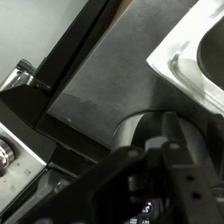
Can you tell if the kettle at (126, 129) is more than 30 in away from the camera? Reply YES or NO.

NO.

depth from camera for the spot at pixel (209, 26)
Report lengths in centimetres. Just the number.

34.2

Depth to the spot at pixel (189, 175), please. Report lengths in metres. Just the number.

0.098

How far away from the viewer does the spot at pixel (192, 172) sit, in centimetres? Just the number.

9.9

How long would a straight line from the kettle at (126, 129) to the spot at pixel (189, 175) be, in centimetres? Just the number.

34.4

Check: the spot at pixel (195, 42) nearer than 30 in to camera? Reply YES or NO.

YES.

